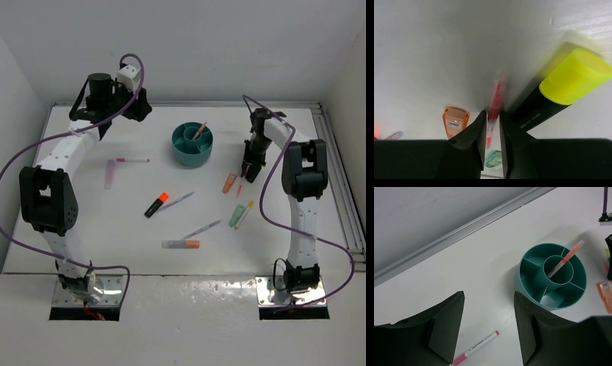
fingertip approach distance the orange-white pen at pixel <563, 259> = 13.0 centimetres
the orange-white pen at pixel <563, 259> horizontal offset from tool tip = Right by 14.7 centimetres
